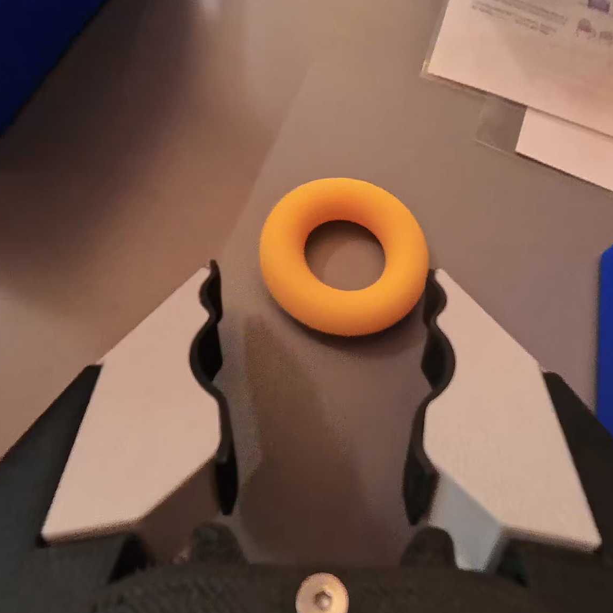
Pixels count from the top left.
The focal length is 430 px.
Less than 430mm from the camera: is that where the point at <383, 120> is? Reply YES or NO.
YES
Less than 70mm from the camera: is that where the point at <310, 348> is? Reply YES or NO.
NO
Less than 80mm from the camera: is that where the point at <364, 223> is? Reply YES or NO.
NO
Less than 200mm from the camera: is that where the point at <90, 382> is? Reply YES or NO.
YES
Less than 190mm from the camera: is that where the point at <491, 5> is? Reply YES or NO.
NO
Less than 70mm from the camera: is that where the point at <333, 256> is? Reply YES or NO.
NO
